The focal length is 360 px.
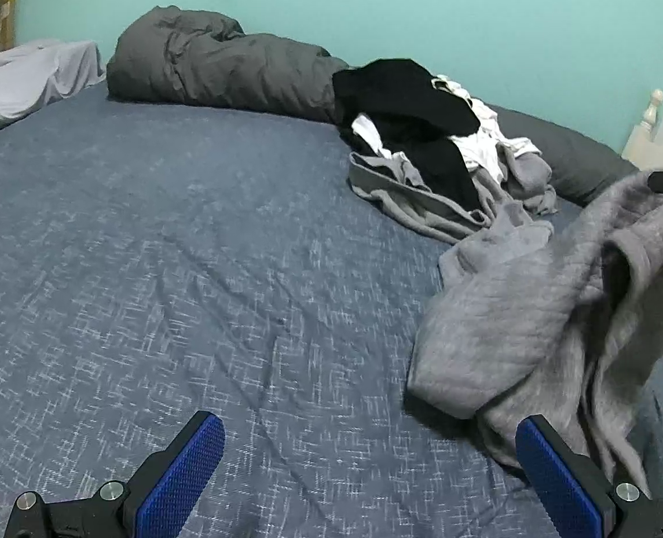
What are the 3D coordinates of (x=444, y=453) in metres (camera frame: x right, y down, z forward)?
(0.082, 0.135, 0.227)

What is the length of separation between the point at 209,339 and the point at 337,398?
10.6cm

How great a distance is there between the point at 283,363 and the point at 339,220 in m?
0.229

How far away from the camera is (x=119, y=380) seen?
207 millimetres

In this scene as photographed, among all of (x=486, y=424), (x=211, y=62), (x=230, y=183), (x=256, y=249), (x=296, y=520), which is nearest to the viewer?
(x=296, y=520)

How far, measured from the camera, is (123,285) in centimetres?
27.2

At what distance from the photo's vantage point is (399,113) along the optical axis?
2.040 ft

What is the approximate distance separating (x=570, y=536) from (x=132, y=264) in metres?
0.351

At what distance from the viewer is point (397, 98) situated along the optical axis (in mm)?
647

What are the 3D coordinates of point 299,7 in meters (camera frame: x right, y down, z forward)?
(-0.128, -0.850, 0.923)

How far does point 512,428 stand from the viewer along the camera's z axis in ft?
0.701

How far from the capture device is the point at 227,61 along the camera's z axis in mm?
681

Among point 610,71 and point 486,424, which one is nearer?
point 486,424

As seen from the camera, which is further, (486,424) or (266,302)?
(266,302)

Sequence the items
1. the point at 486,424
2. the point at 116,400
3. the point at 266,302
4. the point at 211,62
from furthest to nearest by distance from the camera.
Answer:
1. the point at 211,62
2. the point at 266,302
3. the point at 486,424
4. the point at 116,400

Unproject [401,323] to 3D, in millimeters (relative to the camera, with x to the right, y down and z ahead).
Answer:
(64, 49, 319)

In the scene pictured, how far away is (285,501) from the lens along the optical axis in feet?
0.593

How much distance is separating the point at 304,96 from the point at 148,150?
1.217 ft

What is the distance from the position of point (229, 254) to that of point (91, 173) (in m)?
0.293

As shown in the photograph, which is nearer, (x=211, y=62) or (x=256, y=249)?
(x=256, y=249)

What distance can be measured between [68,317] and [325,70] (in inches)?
29.19

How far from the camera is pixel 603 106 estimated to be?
3.207 ft

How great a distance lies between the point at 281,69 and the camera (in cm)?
70.7
